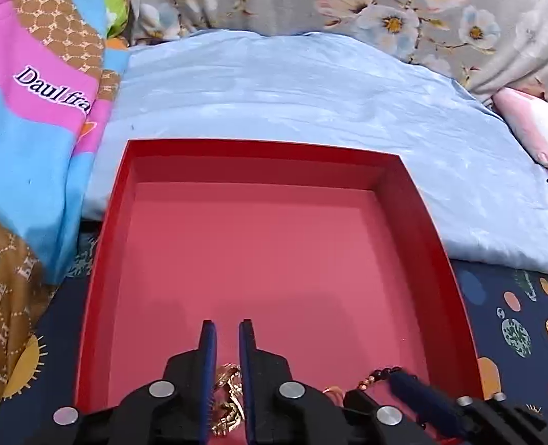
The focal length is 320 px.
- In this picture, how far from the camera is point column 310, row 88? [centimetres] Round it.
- roughly 57 cm
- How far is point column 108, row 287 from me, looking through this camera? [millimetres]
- roughly 176 mm
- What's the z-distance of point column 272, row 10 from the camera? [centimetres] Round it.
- roughly 80 cm
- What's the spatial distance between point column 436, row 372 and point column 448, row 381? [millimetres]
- roughly 16 mm
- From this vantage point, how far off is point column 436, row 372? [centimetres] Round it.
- roughly 20 cm
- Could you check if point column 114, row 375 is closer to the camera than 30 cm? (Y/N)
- Y
